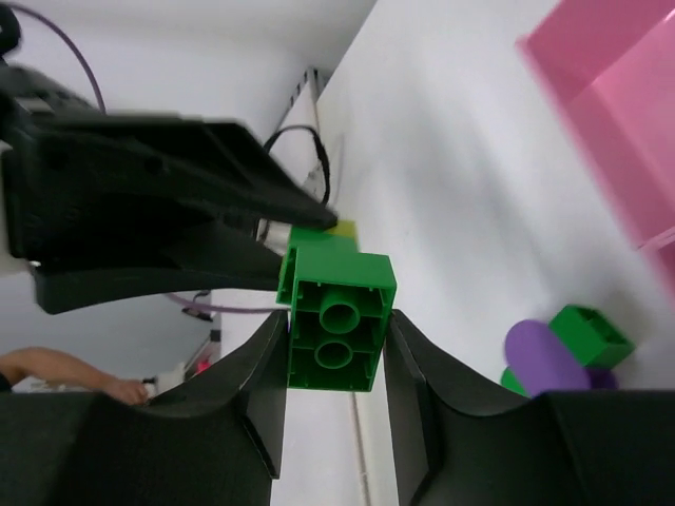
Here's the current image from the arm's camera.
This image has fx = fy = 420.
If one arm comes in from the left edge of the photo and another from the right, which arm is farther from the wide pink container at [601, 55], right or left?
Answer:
left
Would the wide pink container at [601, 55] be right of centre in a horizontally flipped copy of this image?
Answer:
no
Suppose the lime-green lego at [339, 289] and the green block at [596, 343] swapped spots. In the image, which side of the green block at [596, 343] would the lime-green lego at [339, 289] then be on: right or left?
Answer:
right
